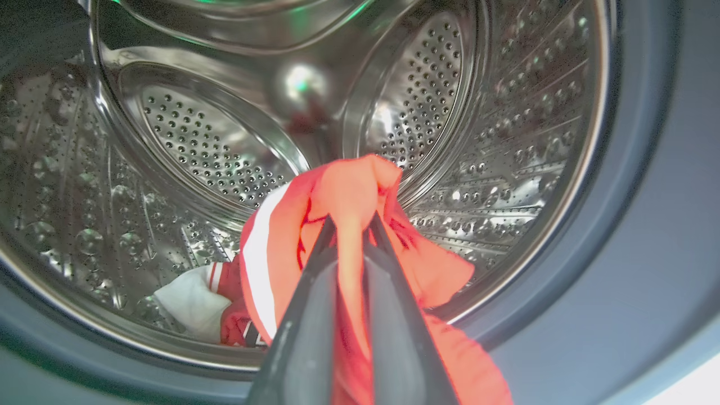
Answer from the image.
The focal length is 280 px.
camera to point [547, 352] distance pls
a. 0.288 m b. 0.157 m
b. 0.157 m
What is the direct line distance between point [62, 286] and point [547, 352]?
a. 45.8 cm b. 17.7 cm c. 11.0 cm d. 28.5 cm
d. 28.5 cm
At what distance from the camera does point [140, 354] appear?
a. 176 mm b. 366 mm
a. 176 mm
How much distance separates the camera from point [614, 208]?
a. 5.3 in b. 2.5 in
a. 5.3 in
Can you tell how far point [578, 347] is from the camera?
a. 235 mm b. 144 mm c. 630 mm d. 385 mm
b. 144 mm
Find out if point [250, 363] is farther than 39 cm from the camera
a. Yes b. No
b. No
